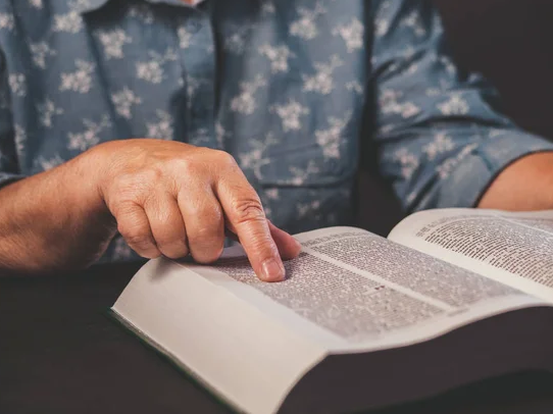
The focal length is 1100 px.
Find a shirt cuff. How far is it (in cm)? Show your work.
Position in the image: (484, 167)
Edge pixels: (419, 206), (536, 136)
Size in the image = √((536 - 419)² + (206 - 136)²) = 136 px
Physical size ≈ 12.5 cm
Distance from the camera = focal length × physical size / size in the image = 1100 × 12.5 / 136 = 101.1 cm
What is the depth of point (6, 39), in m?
1.02
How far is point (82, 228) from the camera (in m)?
0.79
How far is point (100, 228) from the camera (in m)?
0.80
